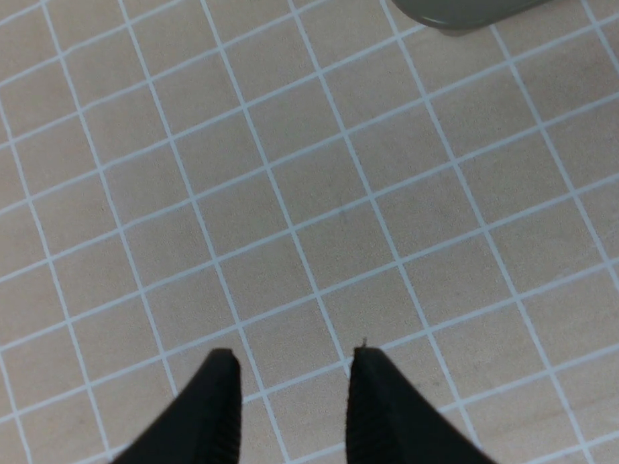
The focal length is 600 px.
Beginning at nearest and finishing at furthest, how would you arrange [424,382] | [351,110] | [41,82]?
[424,382] → [351,110] → [41,82]

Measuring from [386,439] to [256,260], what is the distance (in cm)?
25.6

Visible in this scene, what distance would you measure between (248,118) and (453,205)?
0.126 metres

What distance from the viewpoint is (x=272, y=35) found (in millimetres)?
357

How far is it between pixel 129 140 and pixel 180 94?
4.1cm

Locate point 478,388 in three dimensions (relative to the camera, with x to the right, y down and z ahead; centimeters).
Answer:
(8.7, 8.1, 31.6)

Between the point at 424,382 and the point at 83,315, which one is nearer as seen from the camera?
the point at 424,382

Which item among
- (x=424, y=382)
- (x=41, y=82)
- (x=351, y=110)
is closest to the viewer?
(x=424, y=382)

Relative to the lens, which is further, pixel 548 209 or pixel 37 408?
pixel 37 408

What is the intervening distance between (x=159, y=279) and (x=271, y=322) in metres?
0.071

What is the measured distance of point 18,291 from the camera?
0.357m

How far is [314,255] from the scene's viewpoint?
33.6 centimetres

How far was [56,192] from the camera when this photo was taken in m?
0.363

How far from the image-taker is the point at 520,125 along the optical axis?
331mm

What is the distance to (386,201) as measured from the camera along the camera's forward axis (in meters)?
0.335

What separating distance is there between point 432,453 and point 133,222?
0.300 m

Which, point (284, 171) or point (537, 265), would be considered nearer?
point (537, 265)

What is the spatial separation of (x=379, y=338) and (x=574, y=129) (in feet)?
0.493

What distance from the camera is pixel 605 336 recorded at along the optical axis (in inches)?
12.27

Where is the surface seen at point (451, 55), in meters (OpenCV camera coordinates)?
(0.078, -0.097, 0.341)

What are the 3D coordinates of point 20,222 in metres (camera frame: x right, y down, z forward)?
(-0.176, -0.006, 0.363)

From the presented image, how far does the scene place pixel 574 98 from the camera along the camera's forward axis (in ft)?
1.080

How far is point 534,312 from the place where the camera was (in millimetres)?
317
